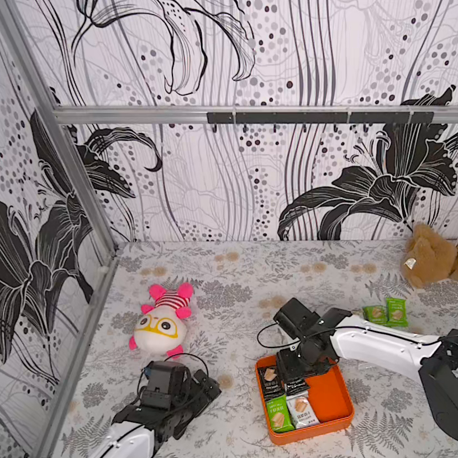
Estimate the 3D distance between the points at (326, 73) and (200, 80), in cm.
28.1
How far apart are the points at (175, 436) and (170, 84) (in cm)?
73.6
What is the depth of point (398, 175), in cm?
110.4
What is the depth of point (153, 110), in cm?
94.0
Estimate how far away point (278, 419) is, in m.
0.863
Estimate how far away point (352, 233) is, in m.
1.258
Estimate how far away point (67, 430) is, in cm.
88.5
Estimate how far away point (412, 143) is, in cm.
102.8
